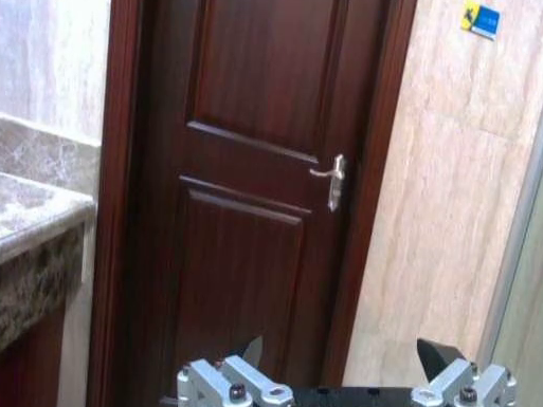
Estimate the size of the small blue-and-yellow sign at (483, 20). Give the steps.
Real size ≈ 12.4 cm
Endpoints: (463, 13), (498, 26)
Size in the image = √((498 − 463)² + (26 − 13)²) = 37 px
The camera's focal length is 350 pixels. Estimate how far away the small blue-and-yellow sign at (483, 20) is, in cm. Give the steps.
Depth = focal length × real size / size in the image = 350 × 12.4 / 37 = 117.3 cm
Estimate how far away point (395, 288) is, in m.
1.24
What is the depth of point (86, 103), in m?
1.01
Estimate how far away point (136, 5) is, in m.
0.97
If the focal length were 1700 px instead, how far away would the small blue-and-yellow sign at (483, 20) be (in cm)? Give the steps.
Depth = focal length × real size / size in the image = 1700 × 12.4 / 37 = 569.7 cm
